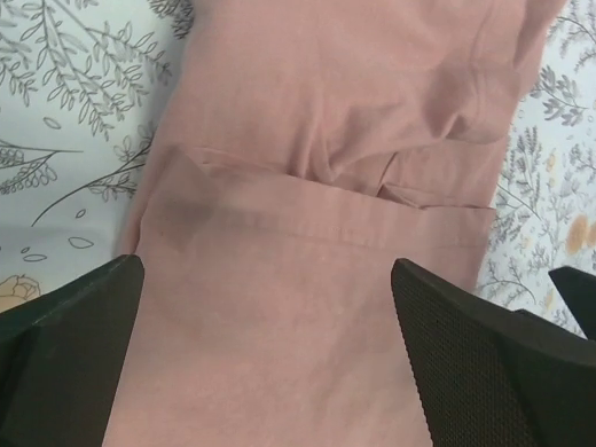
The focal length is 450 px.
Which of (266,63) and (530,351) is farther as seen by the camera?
(266,63)

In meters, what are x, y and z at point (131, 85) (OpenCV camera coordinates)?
(-0.061, -0.051, 0.159)

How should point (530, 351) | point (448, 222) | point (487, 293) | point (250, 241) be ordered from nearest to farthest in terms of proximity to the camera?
point (530, 351)
point (250, 241)
point (448, 222)
point (487, 293)

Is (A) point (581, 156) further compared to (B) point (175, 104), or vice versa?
(A) point (581, 156)

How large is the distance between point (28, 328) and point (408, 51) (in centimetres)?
22.1

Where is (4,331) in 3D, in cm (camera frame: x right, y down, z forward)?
(-5.4, 2.0, 7.9)

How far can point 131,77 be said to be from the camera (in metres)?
0.159

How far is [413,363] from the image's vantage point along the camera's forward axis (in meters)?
0.130

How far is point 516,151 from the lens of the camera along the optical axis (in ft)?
1.093

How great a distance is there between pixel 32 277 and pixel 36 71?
0.237 ft

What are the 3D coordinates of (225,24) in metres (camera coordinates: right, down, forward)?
(-0.027, -0.073, 0.161)

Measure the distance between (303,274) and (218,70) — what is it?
104 mm

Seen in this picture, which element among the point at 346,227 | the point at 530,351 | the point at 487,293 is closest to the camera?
the point at 530,351

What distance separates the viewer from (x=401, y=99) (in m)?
0.232

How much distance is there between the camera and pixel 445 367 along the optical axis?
4.21 inches

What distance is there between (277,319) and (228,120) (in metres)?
0.098

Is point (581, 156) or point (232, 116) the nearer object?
point (232, 116)

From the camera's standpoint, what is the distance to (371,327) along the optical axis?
0.264 meters

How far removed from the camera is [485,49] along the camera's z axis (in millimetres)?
264

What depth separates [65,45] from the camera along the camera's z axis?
0.470 ft

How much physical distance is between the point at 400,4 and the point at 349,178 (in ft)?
0.300

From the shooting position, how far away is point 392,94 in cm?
22.8

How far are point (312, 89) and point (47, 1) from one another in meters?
0.105
